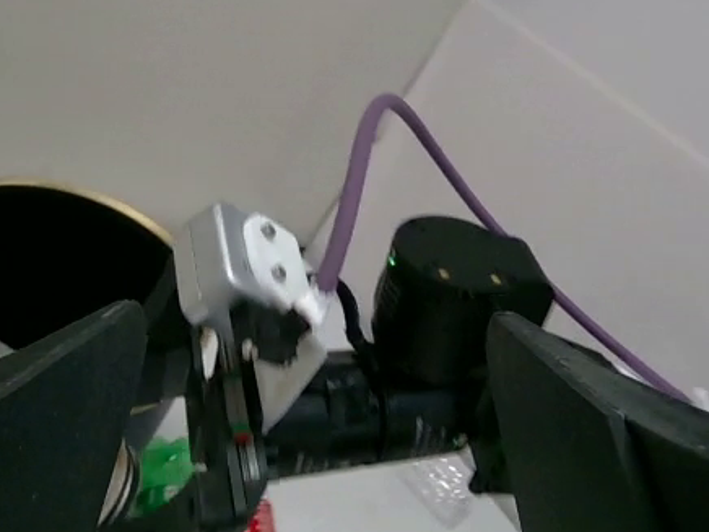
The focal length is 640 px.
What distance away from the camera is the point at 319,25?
2.906 feet

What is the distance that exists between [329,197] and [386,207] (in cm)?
13.1

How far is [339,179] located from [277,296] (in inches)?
38.42

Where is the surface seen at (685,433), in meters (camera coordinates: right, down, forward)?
(0.039, 0.020, 0.077)

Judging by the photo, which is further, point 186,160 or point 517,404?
point 186,160

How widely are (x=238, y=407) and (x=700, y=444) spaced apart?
7.60 inches

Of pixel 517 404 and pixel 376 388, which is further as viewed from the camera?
pixel 376 388

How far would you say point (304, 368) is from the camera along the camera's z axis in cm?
23.9

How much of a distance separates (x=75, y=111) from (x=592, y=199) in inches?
26.81

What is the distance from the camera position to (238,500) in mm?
218

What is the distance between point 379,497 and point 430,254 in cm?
64.7

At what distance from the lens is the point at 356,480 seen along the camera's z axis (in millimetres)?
831

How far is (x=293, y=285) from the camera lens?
218mm

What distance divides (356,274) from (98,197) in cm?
66.8

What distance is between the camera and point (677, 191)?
2.640 feet

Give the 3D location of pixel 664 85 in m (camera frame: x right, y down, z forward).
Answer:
(0.393, -0.229, 0.810)

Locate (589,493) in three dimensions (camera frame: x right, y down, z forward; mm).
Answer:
(33, 32, 90)

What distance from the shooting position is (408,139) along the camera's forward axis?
3.547ft

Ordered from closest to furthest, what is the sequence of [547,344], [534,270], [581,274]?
[547,344], [534,270], [581,274]

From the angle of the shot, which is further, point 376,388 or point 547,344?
point 376,388

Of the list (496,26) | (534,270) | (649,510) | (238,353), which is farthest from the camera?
(496,26)

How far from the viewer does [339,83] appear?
99.3cm

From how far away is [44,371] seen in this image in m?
0.100
